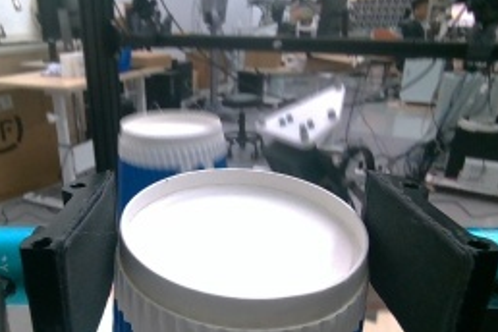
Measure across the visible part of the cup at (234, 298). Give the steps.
Physical span: about 5.2 cm
Edge pixels: (114, 298), (365, 298)
Span in the image = 365 - 114 = 251 px
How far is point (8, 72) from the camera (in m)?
2.847
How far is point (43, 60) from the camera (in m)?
3.059
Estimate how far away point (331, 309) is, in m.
0.078
